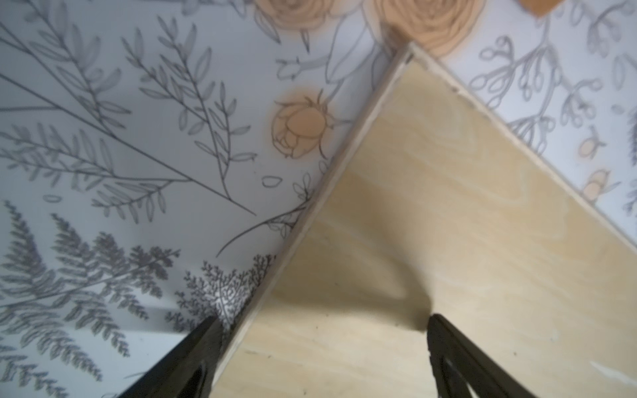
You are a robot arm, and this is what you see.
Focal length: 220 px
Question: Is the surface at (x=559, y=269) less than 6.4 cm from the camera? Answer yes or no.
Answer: No.

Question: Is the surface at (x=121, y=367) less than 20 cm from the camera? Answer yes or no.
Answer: Yes.

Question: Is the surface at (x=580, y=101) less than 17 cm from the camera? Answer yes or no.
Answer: Yes.

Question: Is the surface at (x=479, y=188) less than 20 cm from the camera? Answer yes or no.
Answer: Yes.

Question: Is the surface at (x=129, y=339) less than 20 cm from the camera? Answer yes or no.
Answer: Yes.

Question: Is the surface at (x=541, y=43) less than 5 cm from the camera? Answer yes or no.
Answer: No.

